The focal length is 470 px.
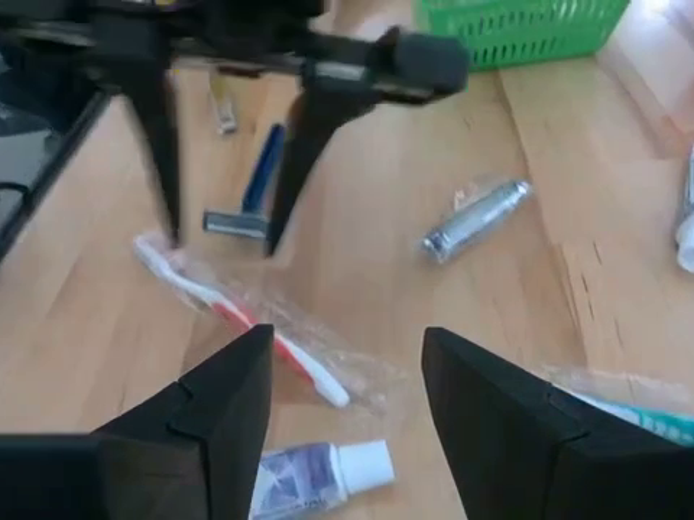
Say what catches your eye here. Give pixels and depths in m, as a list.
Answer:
- silver tube [474,218]: 0.256 m
- plastic-wrapped red-and-white toothbrush [240,312]: 0.239 m
- dark-handled razor [253,188]: 0.297 m

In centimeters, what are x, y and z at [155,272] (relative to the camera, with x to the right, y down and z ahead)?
(-11.0, 0.7, 26.1)

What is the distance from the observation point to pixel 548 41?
35.4 centimetres

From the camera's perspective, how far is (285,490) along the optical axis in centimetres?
16.5

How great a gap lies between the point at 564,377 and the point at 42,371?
0.248m

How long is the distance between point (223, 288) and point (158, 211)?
0.087 meters

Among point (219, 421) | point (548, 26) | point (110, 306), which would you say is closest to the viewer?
point (219, 421)

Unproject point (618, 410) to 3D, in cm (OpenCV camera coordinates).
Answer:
(10.3, 5.8, 18.5)

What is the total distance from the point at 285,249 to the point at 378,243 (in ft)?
0.172

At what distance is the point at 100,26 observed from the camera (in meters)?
0.158

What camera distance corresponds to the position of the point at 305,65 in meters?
0.185

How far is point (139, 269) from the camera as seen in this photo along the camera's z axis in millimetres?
268

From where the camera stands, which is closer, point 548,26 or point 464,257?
point 464,257

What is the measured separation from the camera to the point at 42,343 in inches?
9.40

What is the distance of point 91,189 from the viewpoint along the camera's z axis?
323mm

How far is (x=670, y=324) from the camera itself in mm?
215

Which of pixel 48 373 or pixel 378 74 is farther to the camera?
pixel 48 373

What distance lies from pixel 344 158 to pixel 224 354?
24.8 cm
